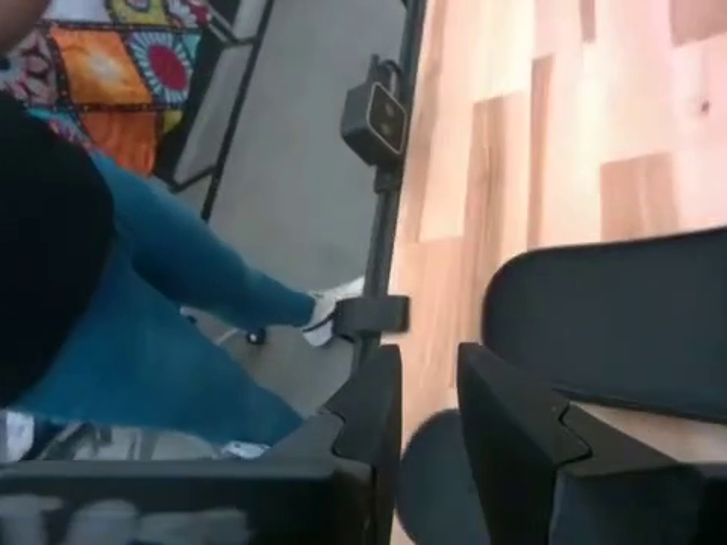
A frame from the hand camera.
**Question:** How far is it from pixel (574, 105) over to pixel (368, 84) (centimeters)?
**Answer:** about 14.5 centimeters

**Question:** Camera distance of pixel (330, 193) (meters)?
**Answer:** about 1.739 meters

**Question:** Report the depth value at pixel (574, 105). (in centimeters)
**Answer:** about 31.9 centimeters

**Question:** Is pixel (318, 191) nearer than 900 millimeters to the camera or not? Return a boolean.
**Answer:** false

